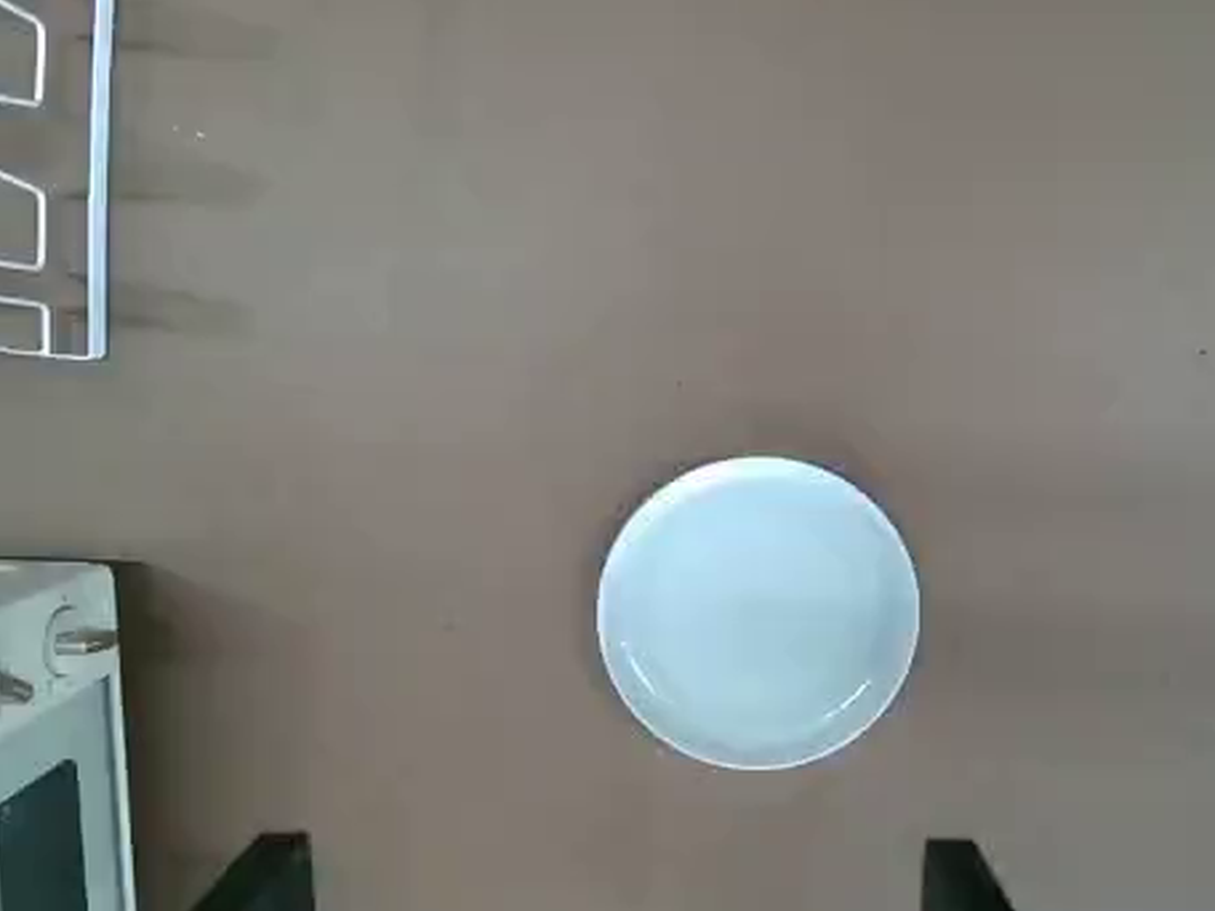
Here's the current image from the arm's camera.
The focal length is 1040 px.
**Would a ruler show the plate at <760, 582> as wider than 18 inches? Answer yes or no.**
No.

